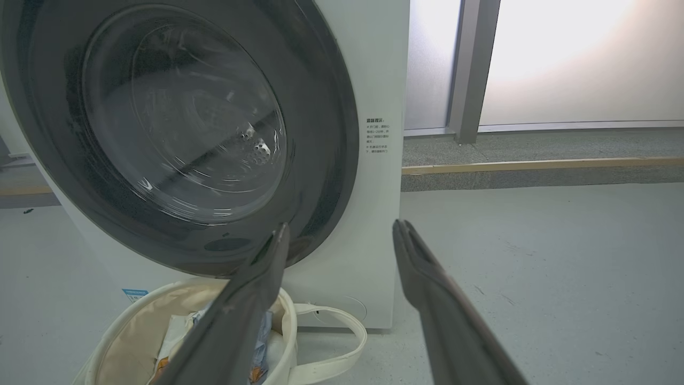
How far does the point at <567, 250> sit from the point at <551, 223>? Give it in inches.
~5.4 in
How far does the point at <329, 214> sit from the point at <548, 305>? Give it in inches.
~24.5 in
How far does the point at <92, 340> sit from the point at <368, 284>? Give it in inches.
~26.8 in
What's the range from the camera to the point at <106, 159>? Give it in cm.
~40.1 cm
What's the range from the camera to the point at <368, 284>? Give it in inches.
~19.0 in
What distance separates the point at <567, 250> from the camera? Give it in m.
~0.761 m
